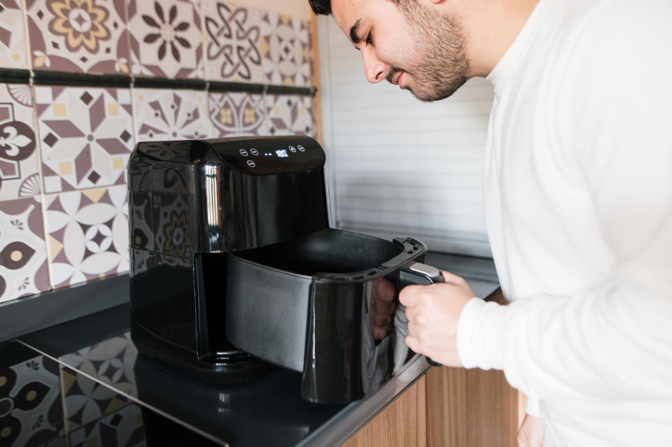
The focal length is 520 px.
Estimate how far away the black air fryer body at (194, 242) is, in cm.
70.7
